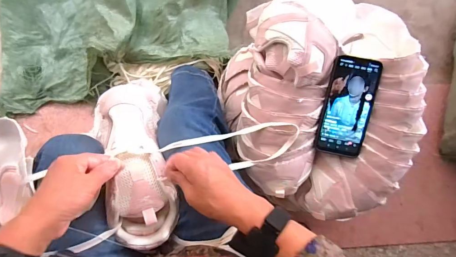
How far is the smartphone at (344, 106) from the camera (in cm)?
52.3
